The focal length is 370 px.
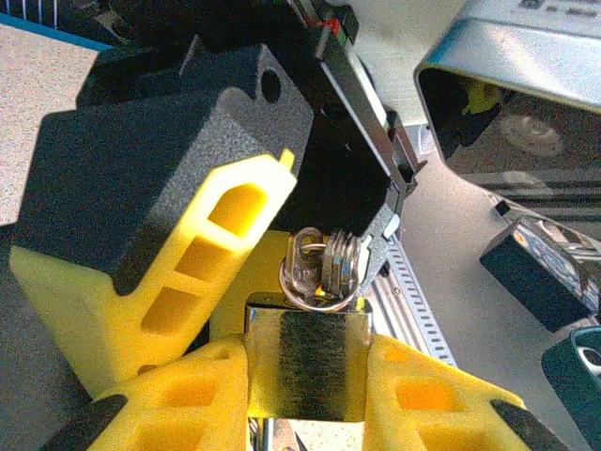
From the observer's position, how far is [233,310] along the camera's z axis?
0.12m

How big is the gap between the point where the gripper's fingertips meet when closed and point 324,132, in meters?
0.06

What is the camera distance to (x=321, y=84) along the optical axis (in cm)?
7.6

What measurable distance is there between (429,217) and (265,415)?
63.9 cm

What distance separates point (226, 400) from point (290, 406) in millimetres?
24

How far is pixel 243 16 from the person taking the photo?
76 mm

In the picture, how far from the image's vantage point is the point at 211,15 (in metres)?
0.07

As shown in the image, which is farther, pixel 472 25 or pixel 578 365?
pixel 578 365

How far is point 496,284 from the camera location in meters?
0.63

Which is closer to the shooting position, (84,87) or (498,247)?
(84,87)

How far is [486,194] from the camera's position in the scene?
2.802 ft

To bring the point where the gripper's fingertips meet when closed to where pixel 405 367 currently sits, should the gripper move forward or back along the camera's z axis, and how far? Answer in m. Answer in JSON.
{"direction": "back", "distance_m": 0.020}

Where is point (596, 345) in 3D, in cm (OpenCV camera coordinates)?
(43.4, 17.6, 53.0)

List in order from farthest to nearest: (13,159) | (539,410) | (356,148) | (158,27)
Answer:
(539,410) → (13,159) → (356,148) → (158,27)

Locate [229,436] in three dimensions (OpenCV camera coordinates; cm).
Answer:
(-1.1, 3.2, 5.4)

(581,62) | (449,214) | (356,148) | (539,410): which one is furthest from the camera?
(449,214)

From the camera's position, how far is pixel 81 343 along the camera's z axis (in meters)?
0.06

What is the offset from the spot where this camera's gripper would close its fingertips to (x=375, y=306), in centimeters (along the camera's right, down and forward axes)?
(9.4, 7.0, 37.4)

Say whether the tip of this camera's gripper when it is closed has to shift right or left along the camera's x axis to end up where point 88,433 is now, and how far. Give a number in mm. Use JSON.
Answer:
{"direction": "left", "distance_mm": 33}

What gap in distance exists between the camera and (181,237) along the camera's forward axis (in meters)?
0.06

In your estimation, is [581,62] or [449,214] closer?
[581,62]

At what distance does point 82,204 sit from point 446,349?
0.50 m

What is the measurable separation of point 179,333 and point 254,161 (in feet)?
0.12

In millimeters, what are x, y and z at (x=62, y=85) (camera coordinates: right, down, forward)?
(-304, -178, 462)

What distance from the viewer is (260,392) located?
0.08m

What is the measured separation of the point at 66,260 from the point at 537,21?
89mm
